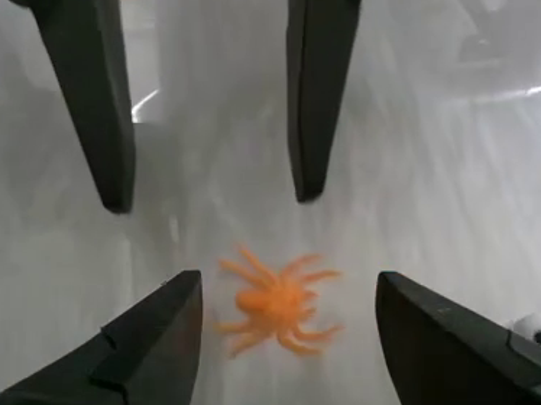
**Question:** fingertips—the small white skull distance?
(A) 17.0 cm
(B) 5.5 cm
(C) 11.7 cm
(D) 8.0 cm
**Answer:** (B)

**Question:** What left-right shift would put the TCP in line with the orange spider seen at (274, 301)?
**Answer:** Left by 0.6 cm

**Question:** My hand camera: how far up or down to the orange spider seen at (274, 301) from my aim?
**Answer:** Down by 0.6 cm

